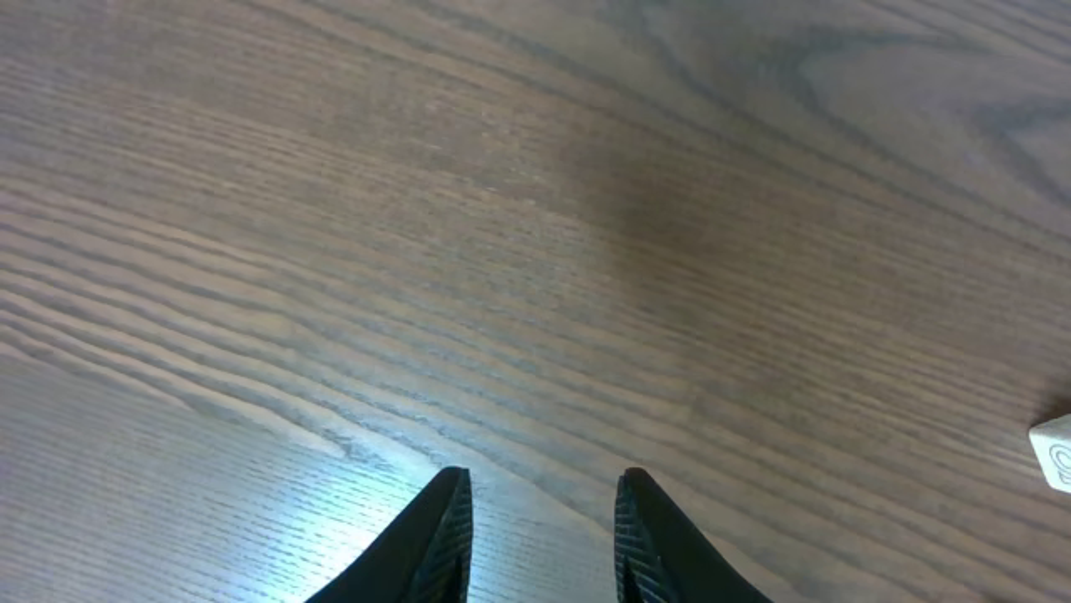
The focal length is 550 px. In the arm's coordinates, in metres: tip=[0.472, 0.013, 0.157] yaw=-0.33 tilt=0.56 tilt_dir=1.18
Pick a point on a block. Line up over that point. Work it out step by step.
Block: at (1043, 434)
Going straight down, the gripper lands at: (524, 408)
Error right in the image ≈ 0.245 m
Error up in the image ≈ -0.010 m
Image right, in the arm's axes = (cos(yaw), sin(yaw)) = (cos(-0.33), sin(-0.33)) = (0.946, -0.324)
Image up, in the arm's axes = (-sin(yaw), cos(yaw)) = (0.324, 0.946)
Move = error right × image right + error up × image up = 0.245 × (0.946, -0.324) + (-0.010) × (0.324, 0.946) = (0.229, -0.089) m
Target = tip + move = (0.472, 0.013) + (0.229, -0.089) = (0.701, -0.076) m
Distance to move = √(0.229² + (-0.089)²) = 0.246 m
Lined up to begin with (within 0.02 m)? 0.246 ≥ 0.02, so no
